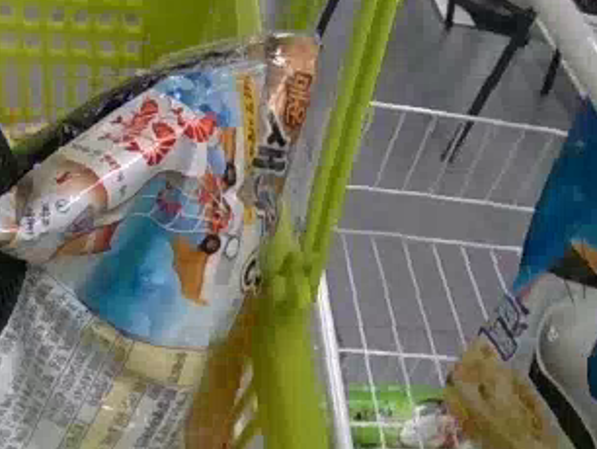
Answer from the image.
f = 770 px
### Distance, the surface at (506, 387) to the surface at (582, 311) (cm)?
About 6.4 centimeters apart.

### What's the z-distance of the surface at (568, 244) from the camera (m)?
That's 0.425 meters.

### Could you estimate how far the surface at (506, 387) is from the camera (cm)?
Estimated at 43.5 centimeters.

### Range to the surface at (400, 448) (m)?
Depth: 0.709 meters.

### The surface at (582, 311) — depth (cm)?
The camera is 40.4 centimeters from the surface at (582, 311).

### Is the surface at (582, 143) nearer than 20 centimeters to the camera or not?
nope

